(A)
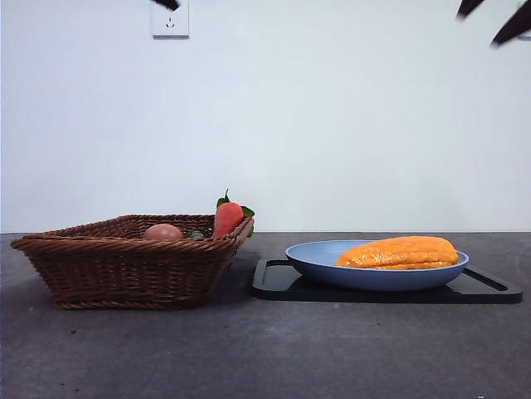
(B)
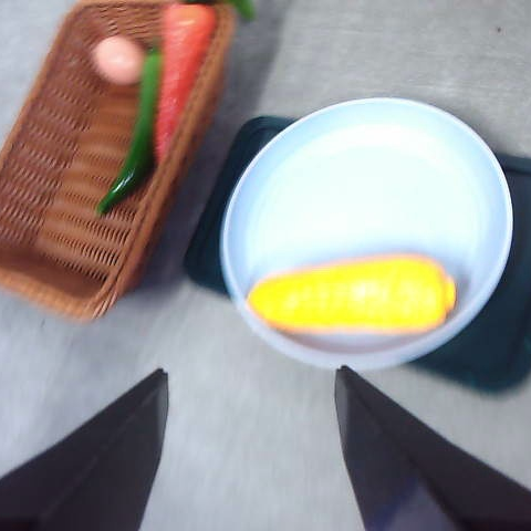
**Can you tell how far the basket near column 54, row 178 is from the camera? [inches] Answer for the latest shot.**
19.9 inches

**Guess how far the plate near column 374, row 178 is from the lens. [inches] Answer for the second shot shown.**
14.9 inches

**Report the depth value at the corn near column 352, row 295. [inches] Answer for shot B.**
12.4 inches

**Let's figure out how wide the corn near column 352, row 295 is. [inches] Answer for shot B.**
2.0 inches

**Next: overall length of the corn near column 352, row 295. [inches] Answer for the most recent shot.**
5.3 inches

